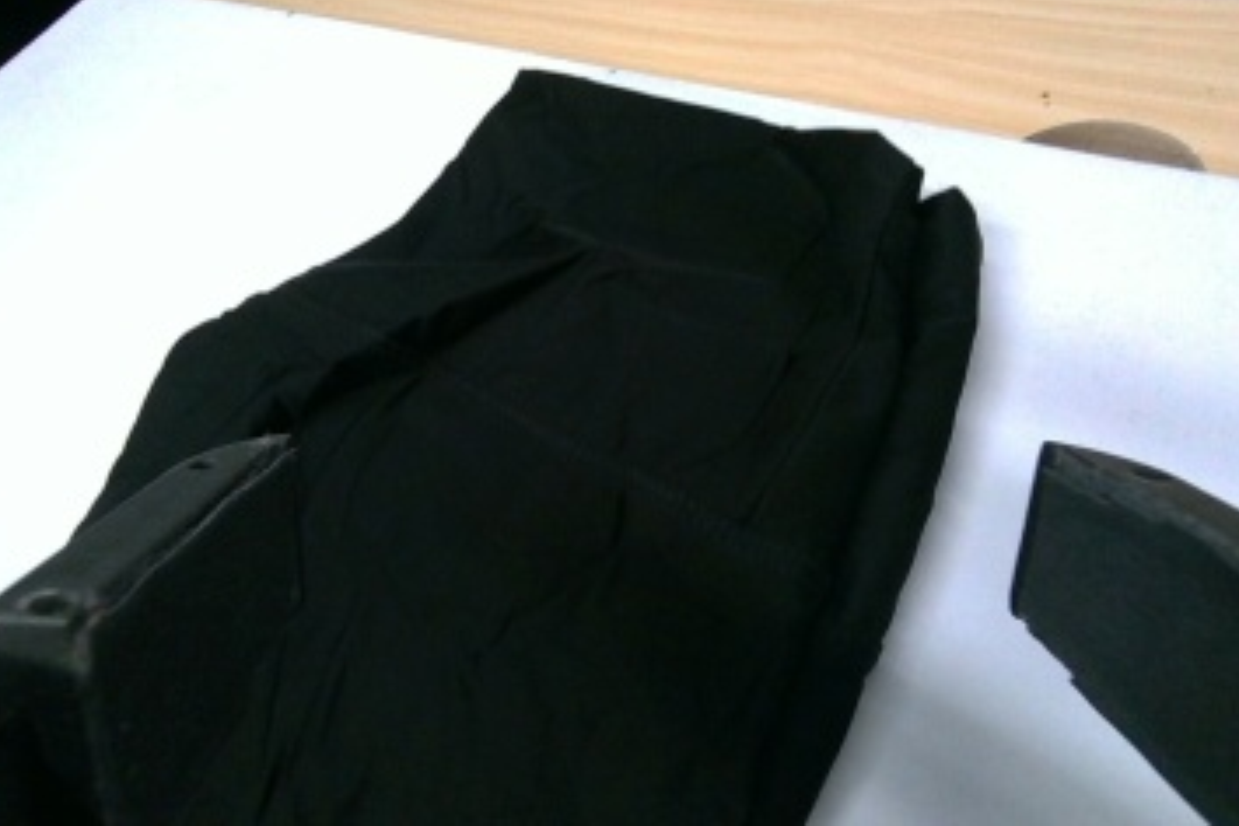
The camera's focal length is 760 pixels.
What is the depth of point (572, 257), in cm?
18.4
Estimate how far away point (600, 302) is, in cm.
17.9
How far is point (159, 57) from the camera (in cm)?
39.3
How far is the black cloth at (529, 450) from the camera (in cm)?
18.3
